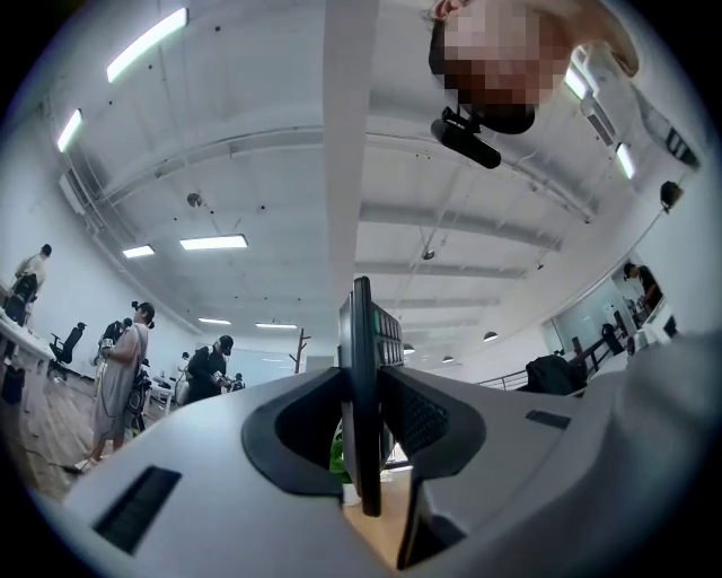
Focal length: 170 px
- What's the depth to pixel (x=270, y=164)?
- approx. 1.99 m
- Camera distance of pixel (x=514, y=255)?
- approx. 3.78 m
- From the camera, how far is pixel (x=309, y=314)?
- approx. 6.05 m
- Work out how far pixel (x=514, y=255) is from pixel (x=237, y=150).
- approx. 6.42 m
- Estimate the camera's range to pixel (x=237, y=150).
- approx. 1.58 m
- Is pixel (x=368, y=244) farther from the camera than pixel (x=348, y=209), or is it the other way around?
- pixel (x=368, y=244)
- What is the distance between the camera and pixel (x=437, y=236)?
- approx. 3.14 m
